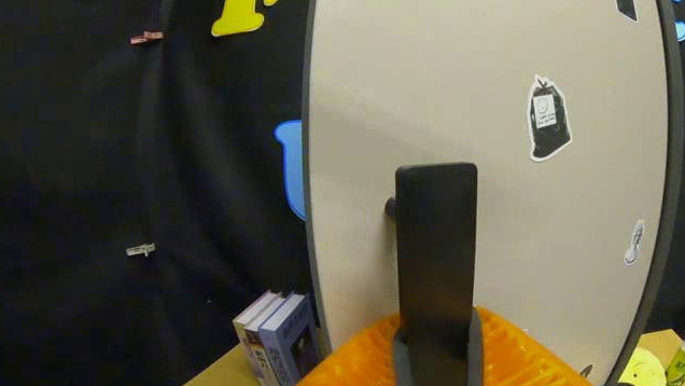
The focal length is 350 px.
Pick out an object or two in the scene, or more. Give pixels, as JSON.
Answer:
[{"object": "shoe cabinet door", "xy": [489, 115]}]

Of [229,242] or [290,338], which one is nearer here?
[290,338]

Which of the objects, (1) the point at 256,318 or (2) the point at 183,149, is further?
(2) the point at 183,149

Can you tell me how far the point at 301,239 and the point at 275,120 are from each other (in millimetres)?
331

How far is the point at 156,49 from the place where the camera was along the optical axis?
2.959 feet

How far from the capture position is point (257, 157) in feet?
2.82

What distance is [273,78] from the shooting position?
82.3 centimetres

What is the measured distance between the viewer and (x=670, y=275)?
0.64 m

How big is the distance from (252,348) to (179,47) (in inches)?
36.08

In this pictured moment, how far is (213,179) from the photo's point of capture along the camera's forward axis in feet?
2.89

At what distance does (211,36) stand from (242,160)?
416mm

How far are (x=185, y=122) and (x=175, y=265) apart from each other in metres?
0.46

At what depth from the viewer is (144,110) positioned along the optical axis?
912 millimetres

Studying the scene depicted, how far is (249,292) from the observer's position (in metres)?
0.92

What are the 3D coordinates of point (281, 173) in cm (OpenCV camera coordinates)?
(-14.9, -5.2, 84.6)

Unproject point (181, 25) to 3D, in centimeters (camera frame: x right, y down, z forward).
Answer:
(-53.9, -54.7, 89.3)

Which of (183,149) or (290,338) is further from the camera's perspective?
(183,149)

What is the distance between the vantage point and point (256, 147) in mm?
858
